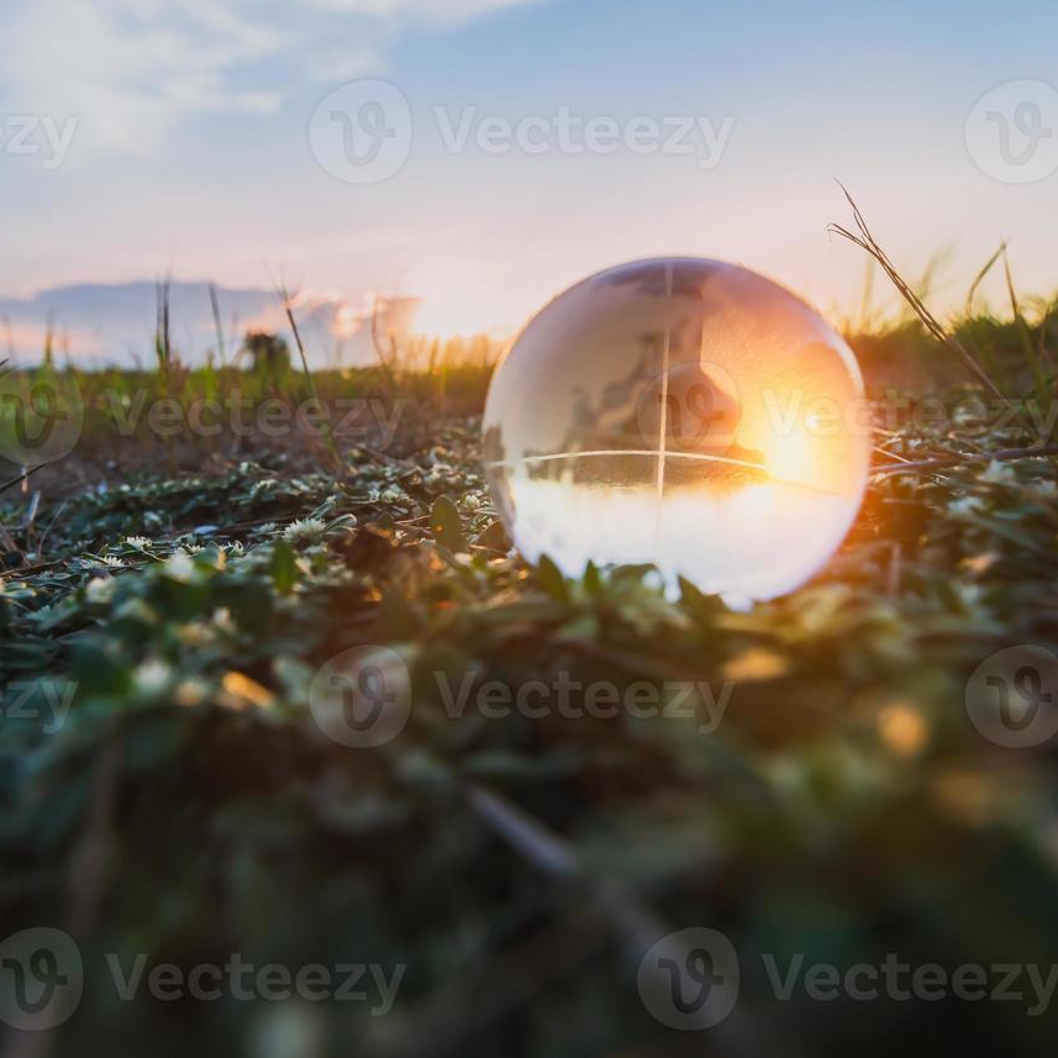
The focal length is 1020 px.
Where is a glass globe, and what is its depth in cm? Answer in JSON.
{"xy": [678, 429], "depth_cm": 21.7}
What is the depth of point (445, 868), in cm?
12.1
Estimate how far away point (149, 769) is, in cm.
13.1
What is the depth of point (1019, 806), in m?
0.097
